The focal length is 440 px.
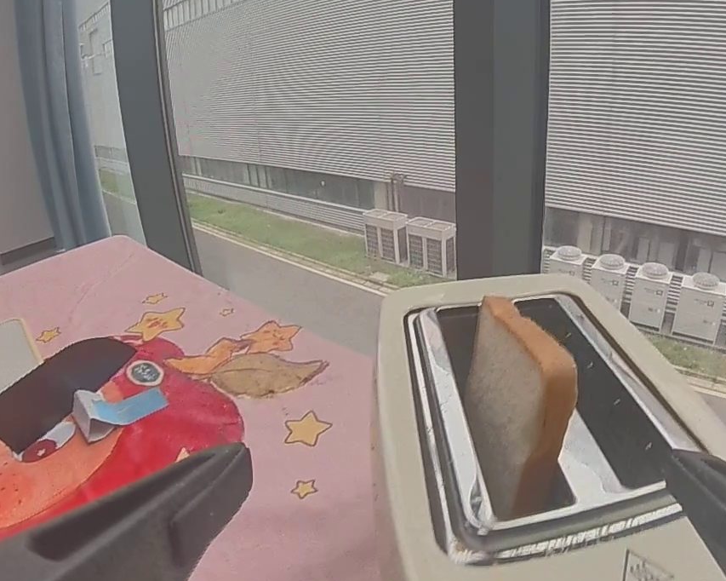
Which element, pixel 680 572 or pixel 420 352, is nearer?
pixel 680 572

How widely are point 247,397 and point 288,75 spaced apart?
0.881m

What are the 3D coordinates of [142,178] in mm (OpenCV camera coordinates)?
(-867, -409, 1657)

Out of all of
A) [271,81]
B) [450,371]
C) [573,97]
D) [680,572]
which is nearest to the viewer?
[680,572]

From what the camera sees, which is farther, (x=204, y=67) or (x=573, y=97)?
(x=204, y=67)

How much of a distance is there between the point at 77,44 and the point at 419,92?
199.1 centimetres

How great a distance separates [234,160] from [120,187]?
116.3 centimetres

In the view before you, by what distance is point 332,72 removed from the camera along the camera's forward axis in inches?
37.25

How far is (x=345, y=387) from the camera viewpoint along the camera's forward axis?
455mm

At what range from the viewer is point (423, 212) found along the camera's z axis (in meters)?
0.912

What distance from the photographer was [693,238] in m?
0.517

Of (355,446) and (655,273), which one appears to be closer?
(355,446)

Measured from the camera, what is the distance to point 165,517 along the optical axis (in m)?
0.078

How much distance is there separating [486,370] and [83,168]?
241.5cm

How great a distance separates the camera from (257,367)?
497mm

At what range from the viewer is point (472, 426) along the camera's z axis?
17.5 cm

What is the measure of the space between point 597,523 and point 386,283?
37.76 inches

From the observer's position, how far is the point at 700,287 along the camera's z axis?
534 mm

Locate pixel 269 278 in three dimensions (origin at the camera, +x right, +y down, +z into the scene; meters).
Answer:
(-0.309, -0.037, 1.490)

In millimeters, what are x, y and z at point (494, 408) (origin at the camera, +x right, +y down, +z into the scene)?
(50, 48, 170)

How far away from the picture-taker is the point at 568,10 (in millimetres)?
515

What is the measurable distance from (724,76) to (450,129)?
48.2cm

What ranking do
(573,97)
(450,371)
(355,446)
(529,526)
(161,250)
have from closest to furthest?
1. (529,526)
2. (450,371)
3. (355,446)
4. (573,97)
5. (161,250)
